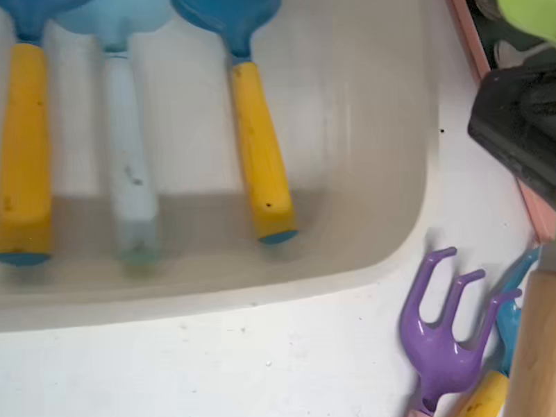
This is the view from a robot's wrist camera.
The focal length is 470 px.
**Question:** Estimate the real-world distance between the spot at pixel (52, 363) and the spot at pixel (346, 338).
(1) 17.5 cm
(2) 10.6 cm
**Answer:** 1

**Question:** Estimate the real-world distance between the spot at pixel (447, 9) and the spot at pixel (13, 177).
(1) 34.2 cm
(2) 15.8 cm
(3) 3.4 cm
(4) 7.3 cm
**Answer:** 1

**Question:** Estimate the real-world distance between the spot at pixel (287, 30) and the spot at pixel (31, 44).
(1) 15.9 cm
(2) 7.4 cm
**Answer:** 1

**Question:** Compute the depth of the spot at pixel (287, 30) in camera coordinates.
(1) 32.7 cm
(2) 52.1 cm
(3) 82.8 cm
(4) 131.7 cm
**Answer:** 1

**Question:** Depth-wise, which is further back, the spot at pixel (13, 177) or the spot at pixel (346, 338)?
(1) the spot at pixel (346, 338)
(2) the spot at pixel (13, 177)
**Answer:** 1

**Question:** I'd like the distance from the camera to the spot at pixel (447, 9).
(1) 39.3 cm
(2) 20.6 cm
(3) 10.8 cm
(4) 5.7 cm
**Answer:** 1

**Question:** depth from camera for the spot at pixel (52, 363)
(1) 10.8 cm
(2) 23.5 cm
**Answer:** 2

